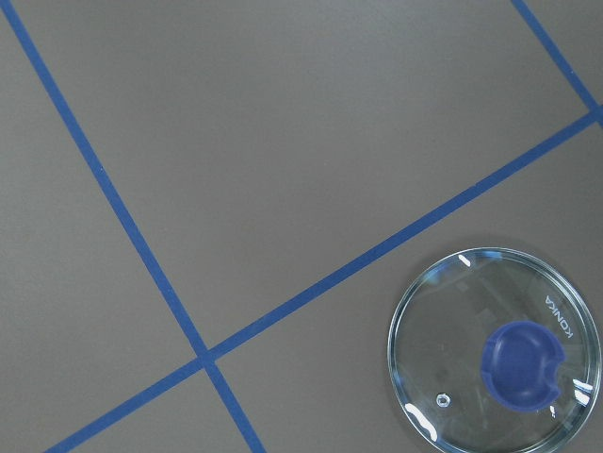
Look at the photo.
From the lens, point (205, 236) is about 38 cm away.
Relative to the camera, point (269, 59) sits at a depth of 41 cm.
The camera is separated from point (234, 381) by 37 cm.
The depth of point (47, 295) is 38 cm.
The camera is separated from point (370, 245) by 38 cm.
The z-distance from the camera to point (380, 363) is 37 cm.
